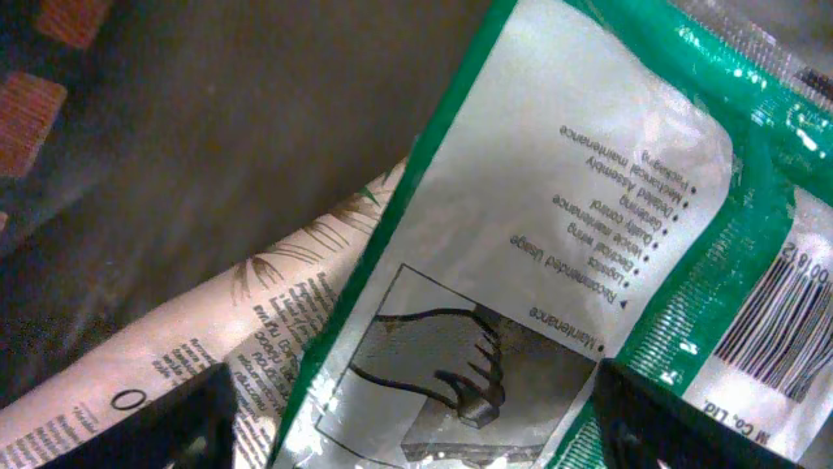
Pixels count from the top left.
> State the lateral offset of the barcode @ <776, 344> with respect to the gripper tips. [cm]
Should be 8.6 cm right.
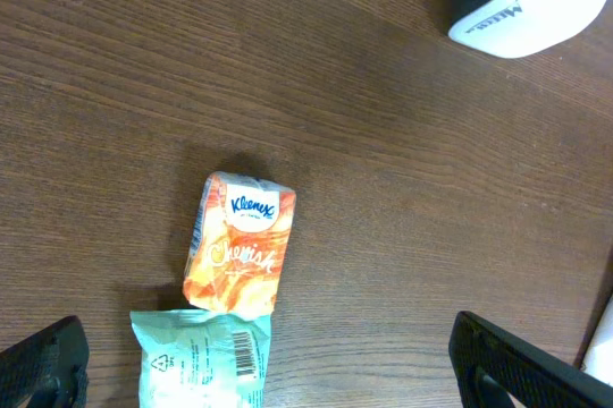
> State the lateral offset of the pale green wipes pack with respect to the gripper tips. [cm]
Should be 3.5 cm left.
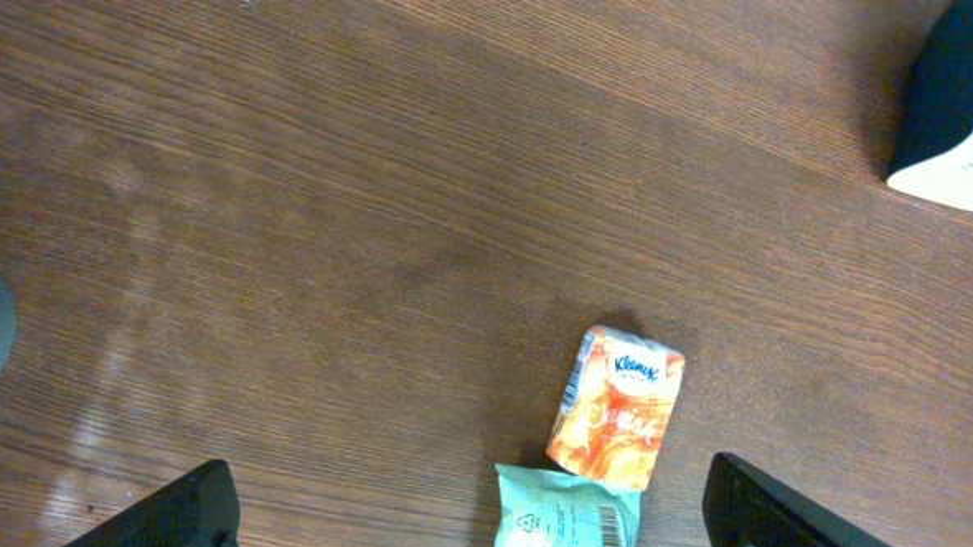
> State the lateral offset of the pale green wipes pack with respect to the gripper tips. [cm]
Should be 4.6 cm right.
